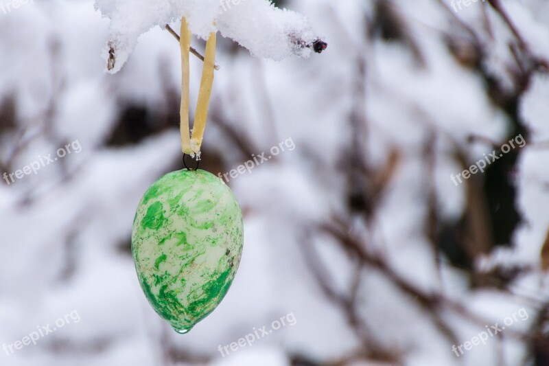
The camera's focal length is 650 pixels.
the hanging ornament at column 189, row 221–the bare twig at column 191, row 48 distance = 65 millimeters
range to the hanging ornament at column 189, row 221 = 249 millimeters
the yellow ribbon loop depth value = 236 millimeters
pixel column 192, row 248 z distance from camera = 249 millimeters
